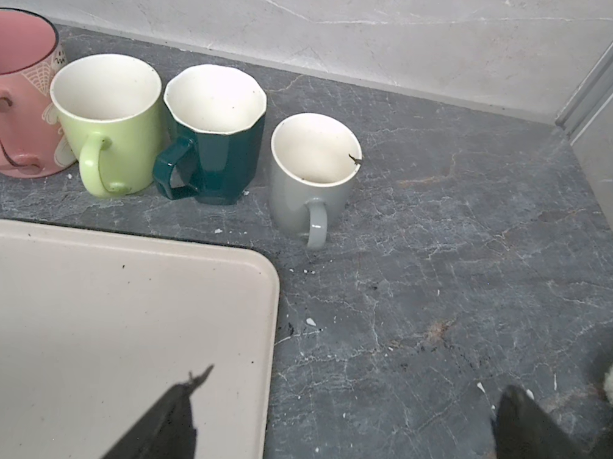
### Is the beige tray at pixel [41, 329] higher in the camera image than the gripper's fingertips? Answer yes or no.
yes

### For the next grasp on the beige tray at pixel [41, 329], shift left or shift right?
left

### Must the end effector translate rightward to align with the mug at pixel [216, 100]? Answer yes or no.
no

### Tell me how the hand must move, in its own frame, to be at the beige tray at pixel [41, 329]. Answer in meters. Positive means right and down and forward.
-0.239, 0.155, 0.165

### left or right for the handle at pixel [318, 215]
left

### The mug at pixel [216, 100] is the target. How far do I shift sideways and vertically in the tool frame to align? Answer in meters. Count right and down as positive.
-0.126, 0.028

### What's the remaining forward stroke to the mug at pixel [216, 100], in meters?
0.298

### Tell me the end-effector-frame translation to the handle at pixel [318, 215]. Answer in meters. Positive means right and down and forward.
-0.029, 0.093, 0.221

